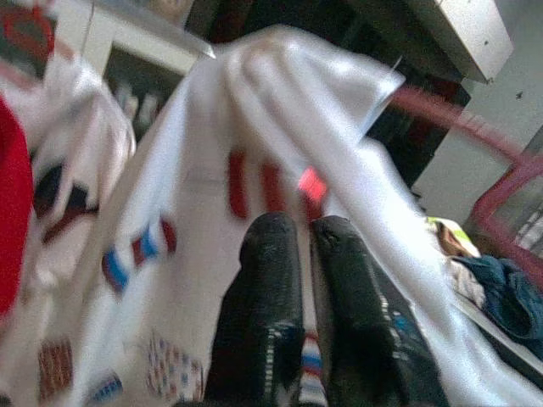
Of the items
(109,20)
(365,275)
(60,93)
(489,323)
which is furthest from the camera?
(109,20)

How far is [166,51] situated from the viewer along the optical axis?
3.356 ft

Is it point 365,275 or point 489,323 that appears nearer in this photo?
point 365,275

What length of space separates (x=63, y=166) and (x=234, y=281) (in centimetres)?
41.7

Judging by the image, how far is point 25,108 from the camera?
1.300ft

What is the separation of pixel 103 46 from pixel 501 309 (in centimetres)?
111.4

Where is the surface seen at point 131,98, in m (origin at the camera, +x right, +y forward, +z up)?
(-0.443, 1.066, 0.327)

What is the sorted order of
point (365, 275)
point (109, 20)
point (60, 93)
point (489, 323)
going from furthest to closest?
point (109, 20), point (489, 323), point (60, 93), point (365, 275)

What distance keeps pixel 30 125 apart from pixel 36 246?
14.7 cm

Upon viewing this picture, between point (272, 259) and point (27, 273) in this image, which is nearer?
point (272, 259)

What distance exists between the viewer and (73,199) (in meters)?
0.413

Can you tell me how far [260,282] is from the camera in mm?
64

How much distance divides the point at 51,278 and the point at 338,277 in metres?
0.476

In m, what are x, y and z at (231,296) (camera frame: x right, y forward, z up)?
(-0.008, 0.067, -0.018)

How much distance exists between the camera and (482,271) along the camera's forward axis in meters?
0.704

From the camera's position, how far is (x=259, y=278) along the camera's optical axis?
0.065m

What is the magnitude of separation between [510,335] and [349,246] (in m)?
0.720

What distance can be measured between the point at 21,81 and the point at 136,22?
2.129ft

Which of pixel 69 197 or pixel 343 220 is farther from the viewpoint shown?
pixel 69 197

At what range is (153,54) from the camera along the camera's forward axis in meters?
1.005

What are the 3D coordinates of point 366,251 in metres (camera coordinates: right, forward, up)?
(0.020, 0.076, -0.011)

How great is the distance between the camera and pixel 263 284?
2.52 inches

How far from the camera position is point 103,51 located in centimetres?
91.9
